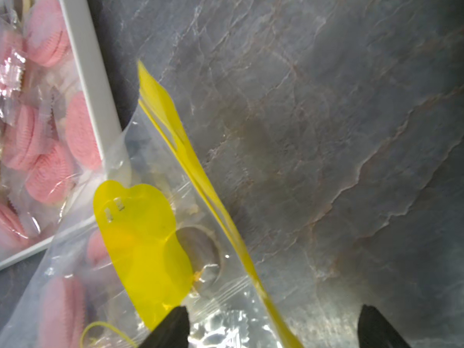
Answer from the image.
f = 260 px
If I want the fingers aimed exactly at the pink cookie seen at (80, 133), how do I shift them without going forward?
A. left 12.3 centimeters, then up 3.7 centimeters
B. left 12.3 centimeters, then down 3.7 centimeters
C. right 12.3 centimeters, then up 3.7 centimeters
D. right 12.3 centimeters, then down 3.7 centimeters
A
The pink cookie seen at (80, 133): still ahead of the fingertips after they advance 6.9 centimeters in the direction they face?
A. Yes
B. No
A
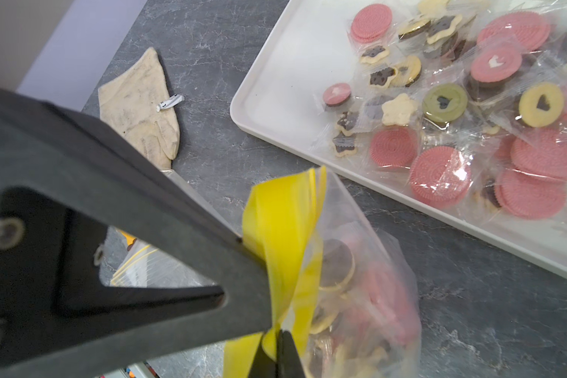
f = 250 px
If I want the fingers aimed exactly at the white tray seen at (305, 58), how do I shift them without going forward?
A. left 3.8 centimeters, then down 9.6 centimeters
B. right 3.8 centimeters, then up 9.6 centimeters
C. right 3.8 centimeters, then down 9.6 centimeters
D. left 3.8 centimeters, then up 9.6 centimeters
B
The white tray seen at (305, 58): still ahead of the fingertips after they advance 50 centimeters in the direction they face?
A. Yes
B. No
B
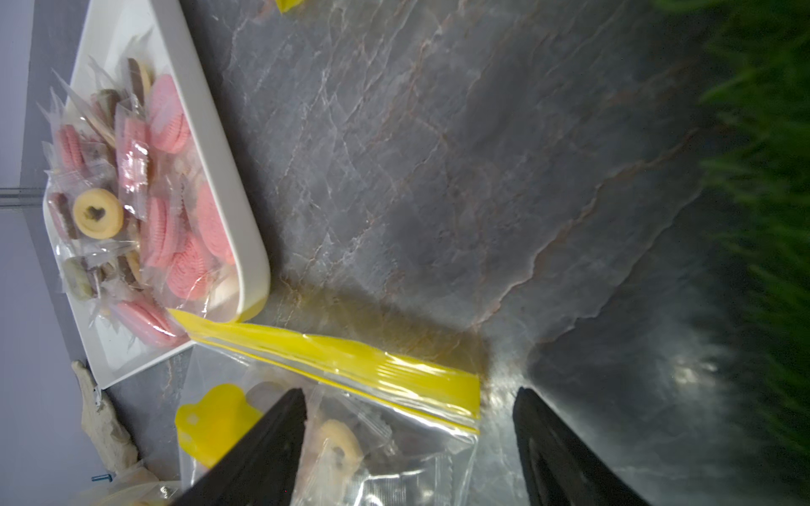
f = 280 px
If I want the fingers aimed exactly at the pink cookie seen at (212, 230), how do I shift them without going forward?
A. right 11.7 centimeters, then up 2.0 centimeters
B. left 11.7 centimeters, then up 2.0 centimeters
B
The ziploc bag seen at (392, 408): still ahead of the fingertips after they advance 3 centimeters in the direction they face?
A. No
B. Yes
A
